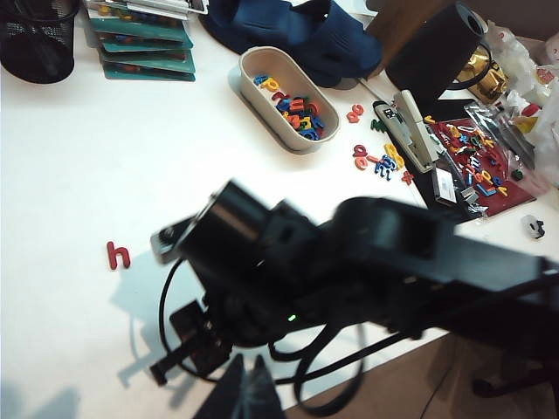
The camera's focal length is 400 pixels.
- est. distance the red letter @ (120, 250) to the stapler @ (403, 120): 568 millimeters
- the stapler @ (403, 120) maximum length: 139 millimeters
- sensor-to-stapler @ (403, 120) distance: 770 millimeters
